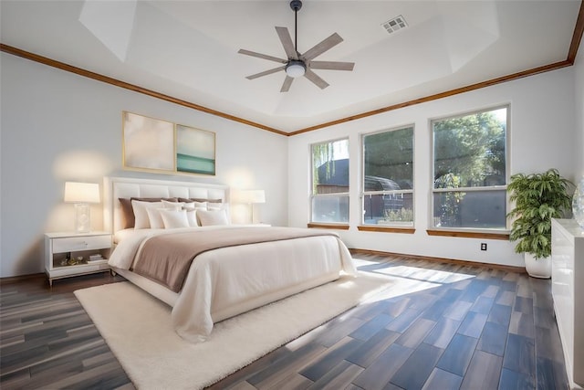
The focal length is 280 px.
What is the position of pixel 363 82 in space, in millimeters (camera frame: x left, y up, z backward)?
(-1145, 1793, -4422)

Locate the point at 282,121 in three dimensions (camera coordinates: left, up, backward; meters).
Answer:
(0.20, 1.54, -5.76)

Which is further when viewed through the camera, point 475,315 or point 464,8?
point 464,8

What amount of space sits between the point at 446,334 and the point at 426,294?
89 cm

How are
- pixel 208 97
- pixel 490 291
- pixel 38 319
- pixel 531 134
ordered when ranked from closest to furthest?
pixel 38 319 < pixel 490 291 < pixel 531 134 < pixel 208 97

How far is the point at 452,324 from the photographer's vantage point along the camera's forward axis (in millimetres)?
2125

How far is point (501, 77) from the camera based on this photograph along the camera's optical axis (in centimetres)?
389

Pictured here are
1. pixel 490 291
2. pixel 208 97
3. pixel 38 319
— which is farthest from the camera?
pixel 208 97

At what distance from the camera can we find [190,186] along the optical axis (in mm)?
4648

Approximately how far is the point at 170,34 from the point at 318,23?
182 cm

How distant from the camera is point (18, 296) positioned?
2.73 meters

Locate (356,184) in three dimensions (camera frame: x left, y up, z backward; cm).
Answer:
(-128, 20, -550)

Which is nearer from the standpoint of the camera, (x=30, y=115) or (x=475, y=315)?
(x=475, y=315)

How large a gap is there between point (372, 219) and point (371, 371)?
158 inches

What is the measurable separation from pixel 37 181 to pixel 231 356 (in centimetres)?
345

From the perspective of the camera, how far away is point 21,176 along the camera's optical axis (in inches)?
129

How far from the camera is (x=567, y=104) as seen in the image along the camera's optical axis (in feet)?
11.4

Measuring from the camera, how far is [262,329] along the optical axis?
6.69 feet

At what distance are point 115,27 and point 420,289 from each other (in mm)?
4468

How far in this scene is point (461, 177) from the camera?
4348 mm

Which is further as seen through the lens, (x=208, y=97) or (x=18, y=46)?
(x=208, y=97)

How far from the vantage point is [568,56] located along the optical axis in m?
3.35

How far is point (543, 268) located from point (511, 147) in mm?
1623
